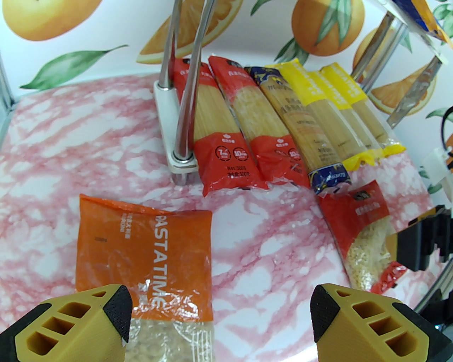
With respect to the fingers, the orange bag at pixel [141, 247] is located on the left.
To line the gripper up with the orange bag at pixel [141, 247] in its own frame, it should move 7.8 centimetres left and 10.1 centimetres down.
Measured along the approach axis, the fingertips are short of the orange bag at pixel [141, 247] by 13.7 centimetres.
